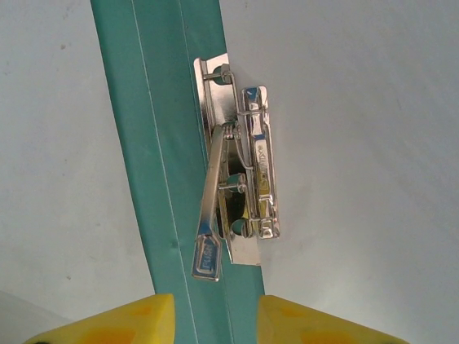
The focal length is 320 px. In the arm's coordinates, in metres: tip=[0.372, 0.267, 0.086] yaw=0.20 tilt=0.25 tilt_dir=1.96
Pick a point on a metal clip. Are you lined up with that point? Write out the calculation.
Metal clip: at (240, 195)
Spot straight below the gripper: (222, 236)
Offset right in the picture: about 0.008 m
Offset up in the picture: about 0.021 m
Picture right, in the arm's axes = (cos(yaw), sin(yaw)) = (cos(0.20), sin(0.20)) = (0.980, 0.199)
Picture up, in the arm's axes = (-sin(yaw), cos(yaw)) = (-0.199, 0.980)
Move = offset right * picture right + offset up * picture up = 0.008 * (0.980, 0.199) + 0.021 * (-0.199, 0.980) = (0.004, 0.022) m
Goal = tip + move = (0.372, 0.267) + (0.004, 0.022) = (0.376, 0.289) m
Length of the move = sqrt(0.004^2 + 0.022^2) = 0.022 m
Lined up (within 0.02 m)? 0.022 >= 0.02, so no
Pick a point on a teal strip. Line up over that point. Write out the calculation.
Teal strip: at (151, 38)
Spot straight below the gripper: (222, 236)
Offset right in the picture: about -0.032 m
Offset up in the picture: about 0.090 m
Picture right, in the arm's axes = (cos(yaw), sin(yaw)) = (cos(0.20), sin(0.20)) = (0.980, 0.199)
Picture up, in the arm's axes = (-sin(yaw), cos(yaw)) = (-0.199, 0.980)
Move = offset right * picture right + offset up * picture up = -0.032 * (0.980, 0.199) + 0.090 * (-0.199, 0.980) = (-0.049, 0.082) m
Goal = tip + move = (0.372, 0.267) + (-0.049, 0.082) = (0.323, 0.349) m
Length of the move = sqrt((-0.049)^2 + 0.082^2) = 0.096 m
Lined up before moving (within 0.02 m)? 0.096 >= 0.02, so no
